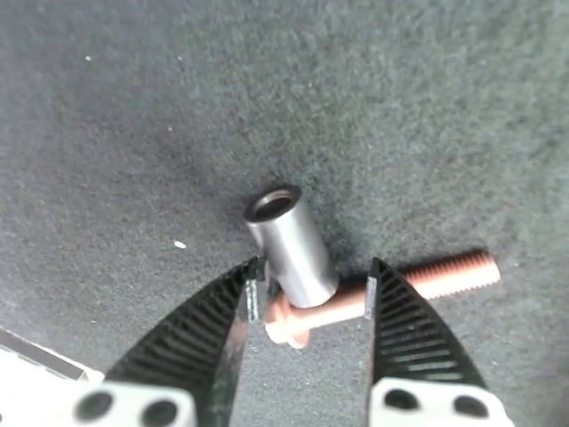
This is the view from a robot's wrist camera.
Quick one: depth of pixel <491, 312>?
[A] 556 mm [B] 284 mm [C] 146 mm [D] 1086 mm
C

how much behind pixel <43, 165> is pixel <46, 245>
[A] 12 mm [B] 99 mm [C] 24 mm [D] 49 mm
C

Now determine: pixel <428, 396> or pixel <45, 137>, which is farther from the camera?
[A] pixel <45, 137> [B] pixel <428, 396>
A

What's the range from the camera to pixel <327, 51>?
[A] 36 mm [B] 61 mm [C] 103 mm
C

How far is pixel <491, 312> located from pixel <428, 396>?
[A] 170 mm [B] 82 mm
B

Judge whether pixel <331, 171> lies more than 300 mm away from the camera.
[A] No [B] Yes
A

